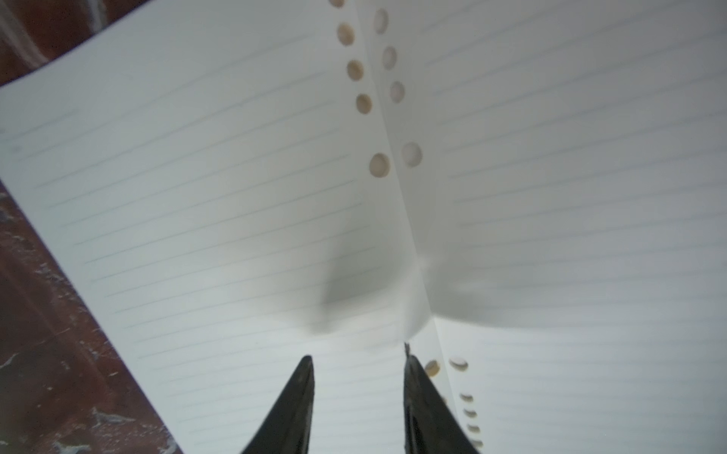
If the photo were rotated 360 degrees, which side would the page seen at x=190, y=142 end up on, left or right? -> Left.
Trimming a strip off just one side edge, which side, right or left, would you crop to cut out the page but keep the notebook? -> Left.
